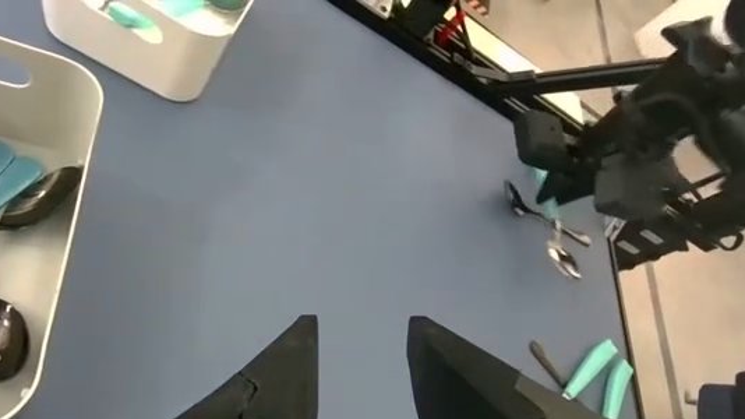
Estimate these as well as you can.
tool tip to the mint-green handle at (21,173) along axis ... 18.4 cm
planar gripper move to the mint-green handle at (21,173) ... left 20.1 cm, up 0.8 cm
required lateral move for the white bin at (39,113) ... left
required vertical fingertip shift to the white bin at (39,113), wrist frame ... up 4.4 cm
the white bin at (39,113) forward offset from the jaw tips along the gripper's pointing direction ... 18.7 cm
